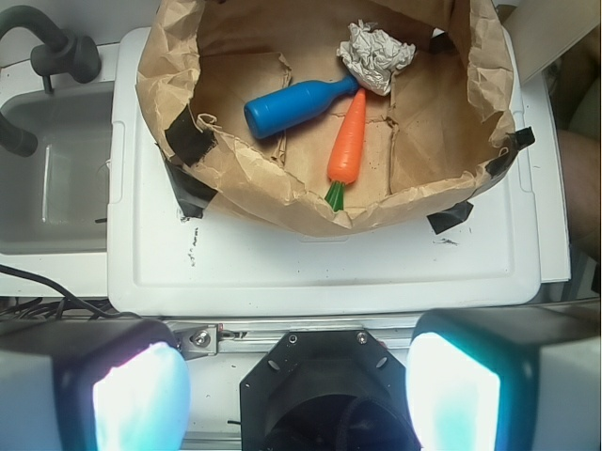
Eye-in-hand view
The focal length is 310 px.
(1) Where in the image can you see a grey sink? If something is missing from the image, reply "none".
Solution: (x=48, y=178)
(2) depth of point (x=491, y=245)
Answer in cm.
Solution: 28.1 cm
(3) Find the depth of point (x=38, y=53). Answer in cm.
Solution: 28.3 cm
